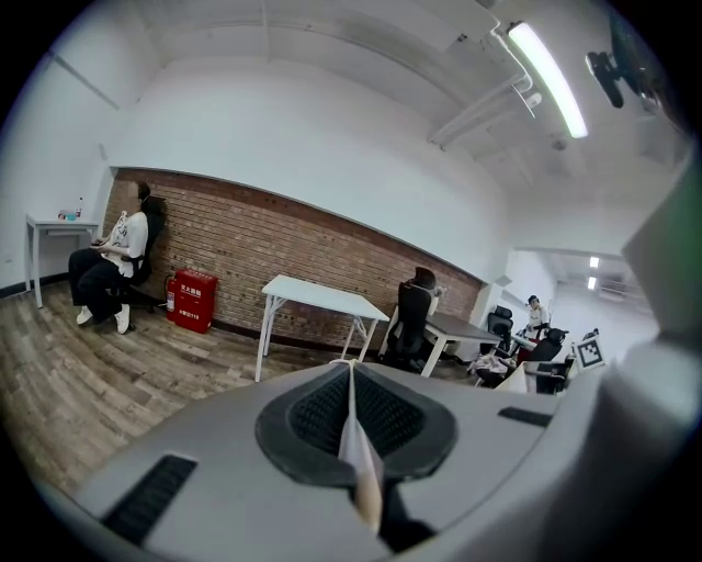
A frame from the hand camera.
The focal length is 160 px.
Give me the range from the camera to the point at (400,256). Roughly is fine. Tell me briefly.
In camera coordinates, the point at (400,256) has a depth of 186 cm.
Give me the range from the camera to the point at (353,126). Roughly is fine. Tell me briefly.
In camera coordinates, the point at (353,126) has a depth of 132 cm.
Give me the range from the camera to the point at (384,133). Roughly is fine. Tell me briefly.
In camera coordinates, the point at (384,133) has a depth of 142 cm.
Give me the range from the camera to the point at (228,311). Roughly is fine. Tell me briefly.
In camera coordinates, the point at (228,311) has a depth of 142 cm.
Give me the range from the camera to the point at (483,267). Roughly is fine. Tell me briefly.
In camera coordinates, the point at (483,267) has a depth of 214 cm.
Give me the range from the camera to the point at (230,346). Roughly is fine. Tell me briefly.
In camera coordinates, the point at (230,346) has a depth of 127 cm.
